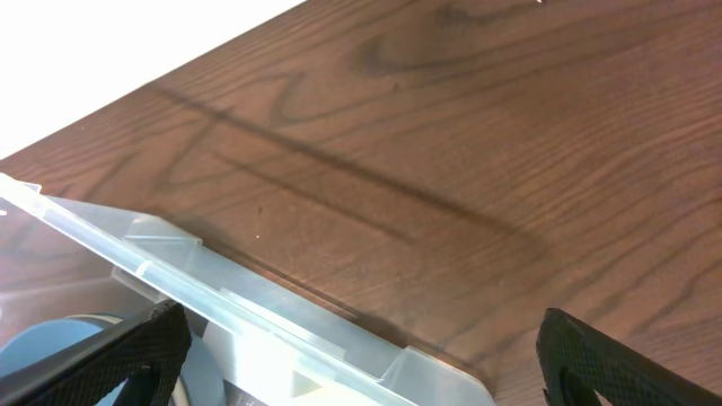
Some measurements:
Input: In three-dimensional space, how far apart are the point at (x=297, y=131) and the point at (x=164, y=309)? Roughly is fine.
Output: approx 26 cm
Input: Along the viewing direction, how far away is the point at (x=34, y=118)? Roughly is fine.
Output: Roughly 41 cm from the viewpoint.
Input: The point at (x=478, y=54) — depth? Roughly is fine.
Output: Its depth is about 30 cm.
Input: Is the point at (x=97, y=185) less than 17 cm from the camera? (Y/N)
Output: N.
